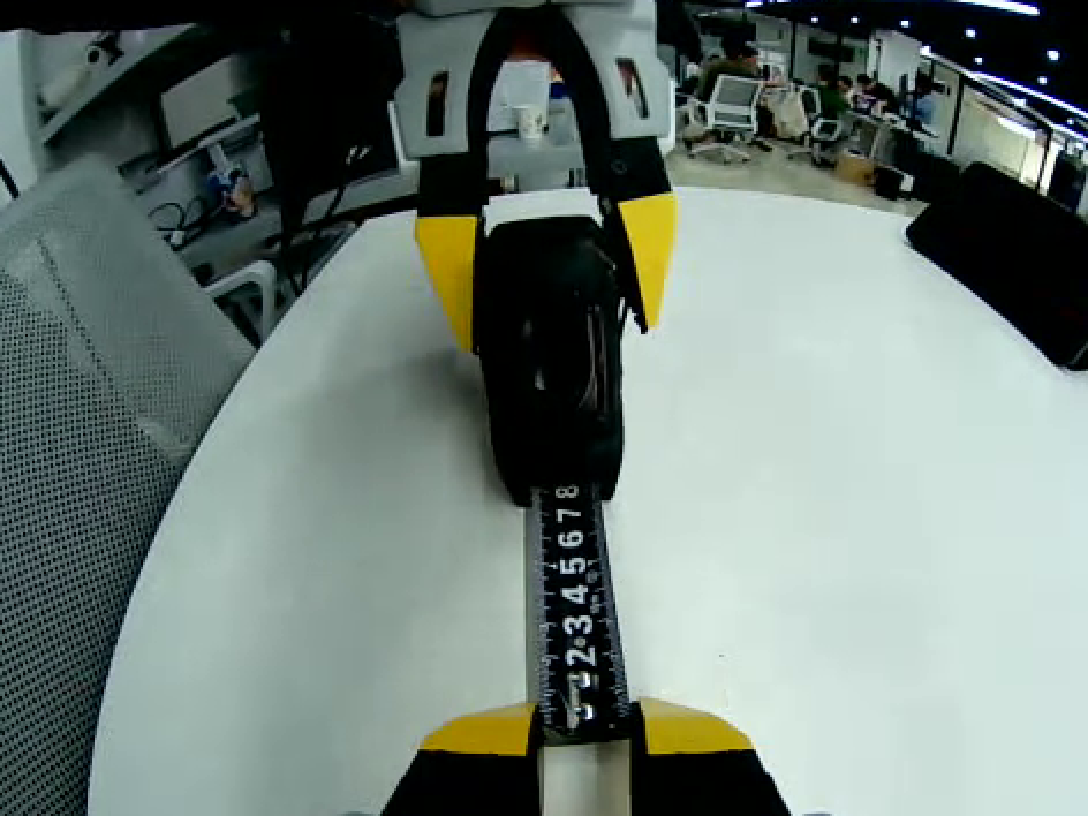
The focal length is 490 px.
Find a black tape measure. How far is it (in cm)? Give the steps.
Pixel: (582, 665)
Opposite edges: (536, 616), (614, 611)
Span in pixels = sqrt((614 - 536)^2 + (616 - 611)^2) = 78 px
True span: about 2.2 cm
Depth = focal length * true span / span in pixels = 490 * 2.2 / 78 = 13.8 cm
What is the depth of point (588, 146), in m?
0.142
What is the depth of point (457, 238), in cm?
14.1
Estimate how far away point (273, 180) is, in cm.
81.7
